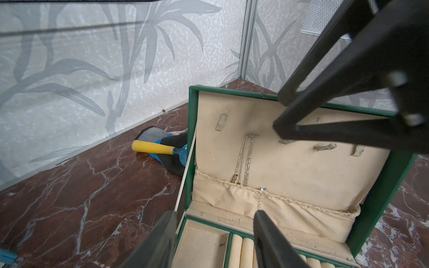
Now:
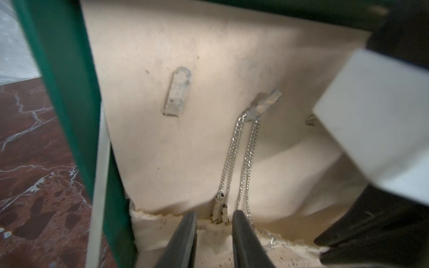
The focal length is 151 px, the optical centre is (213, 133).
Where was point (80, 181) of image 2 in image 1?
[146, 222]
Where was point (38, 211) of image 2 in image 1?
[123, 249]
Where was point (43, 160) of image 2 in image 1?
[117, 209]
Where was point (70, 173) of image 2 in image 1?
[138, 217]
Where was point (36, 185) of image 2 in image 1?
[117, 230]
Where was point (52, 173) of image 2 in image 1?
[126, 219]
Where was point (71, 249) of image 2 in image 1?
out of view
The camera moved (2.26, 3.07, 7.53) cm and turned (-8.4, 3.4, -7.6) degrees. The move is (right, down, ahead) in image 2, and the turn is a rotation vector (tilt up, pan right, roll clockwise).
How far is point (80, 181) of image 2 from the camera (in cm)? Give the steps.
Same point in image 1: (146, 222)
Lens distortion: small, but non-square pixels can throw off triangulation
Depth ≈ 19.1 cm
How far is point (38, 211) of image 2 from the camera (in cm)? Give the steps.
Same point in image 1: (123, 249)
Lens distortion: small, but non-square pixels can throw off triangulation
Depth ≈ 16.6 cm
